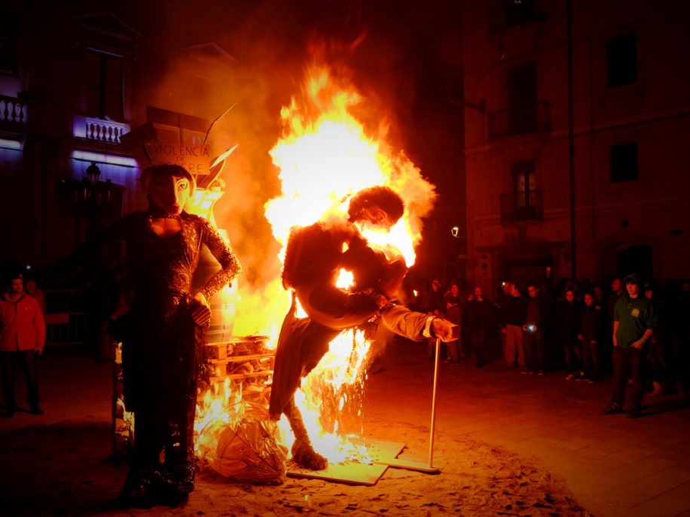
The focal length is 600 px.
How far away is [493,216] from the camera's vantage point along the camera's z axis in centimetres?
2512

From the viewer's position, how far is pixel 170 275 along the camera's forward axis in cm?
471

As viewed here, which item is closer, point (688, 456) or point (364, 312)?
point (364, 312)

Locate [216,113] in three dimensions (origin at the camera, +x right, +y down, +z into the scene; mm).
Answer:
(-4145, -4710, 19332)

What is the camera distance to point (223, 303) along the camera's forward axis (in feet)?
20.4

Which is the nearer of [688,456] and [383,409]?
[688,456]

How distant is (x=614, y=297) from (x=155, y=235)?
29.0 ft

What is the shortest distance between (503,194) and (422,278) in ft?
22.4

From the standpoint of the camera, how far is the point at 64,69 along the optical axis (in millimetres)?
19405

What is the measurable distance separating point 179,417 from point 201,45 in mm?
17864

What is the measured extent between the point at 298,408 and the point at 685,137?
19.4 metres

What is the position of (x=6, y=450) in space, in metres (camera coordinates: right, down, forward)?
(-3.43, 1.95, 6.07)

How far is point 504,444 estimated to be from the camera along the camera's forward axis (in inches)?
263

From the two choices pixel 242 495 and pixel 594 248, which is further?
pixel 594 248

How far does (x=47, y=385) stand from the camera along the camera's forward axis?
1046 cm

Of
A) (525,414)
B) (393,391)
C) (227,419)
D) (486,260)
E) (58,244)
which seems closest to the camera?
(227,419)

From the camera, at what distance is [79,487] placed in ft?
16.2

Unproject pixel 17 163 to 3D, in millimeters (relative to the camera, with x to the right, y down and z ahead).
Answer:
(-10117, -2951, 18507)

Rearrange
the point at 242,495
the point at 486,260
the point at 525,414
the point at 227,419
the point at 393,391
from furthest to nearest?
1. the point at 486,260
2. the point at 393,391
3. the point at 525,414
4. the point at 227,419
5. the point at 242,495

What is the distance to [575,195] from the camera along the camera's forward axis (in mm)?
22553

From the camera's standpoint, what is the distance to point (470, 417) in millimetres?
8025

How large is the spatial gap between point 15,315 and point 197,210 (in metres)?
3.52

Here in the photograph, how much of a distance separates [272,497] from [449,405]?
463cm
